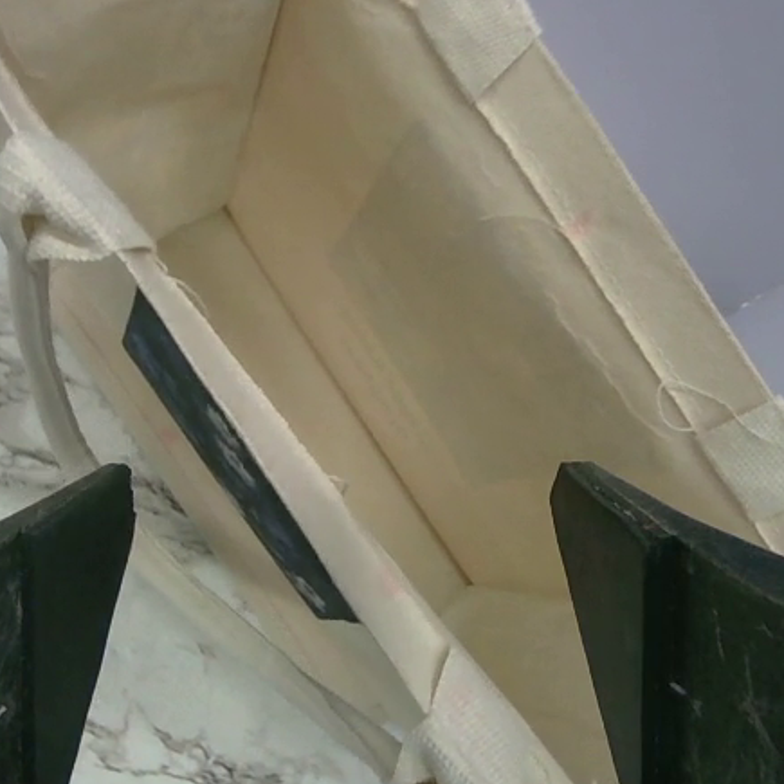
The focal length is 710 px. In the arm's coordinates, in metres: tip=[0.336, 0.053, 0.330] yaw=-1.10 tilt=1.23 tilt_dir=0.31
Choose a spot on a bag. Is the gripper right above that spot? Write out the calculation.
Bag: at (379, 287)
Where the gripper would land: (140, 567)
Gap right in the image ~ 0.090 m
Gap up in the image ~ 0.138 m
Image right, in the arm's axes = (cos(yaw), sin(yaw)) = (cos(-1.10), sin(-1.10)) = (0.454, -0.891)
Image up, in the arm's axes = (-sin(yaw), cos(yaw)) = (0.891, 0.454)
Move = gap right * image right + gap up * image up = 0.090 * (0.454, -0.891) + 0.138 * (0.891, 0.454) = (0.164, -0.018) m
Goal = tip + move = (0.336, 0.053) + (0.164, -0.018) = (0.500, 0.035) m
Length of the move = sqrt(0.164**2 + (-0.018)**2) = 0.165 m
Lined up (within 0.02 m)? 0.165 >= 0.02, so no
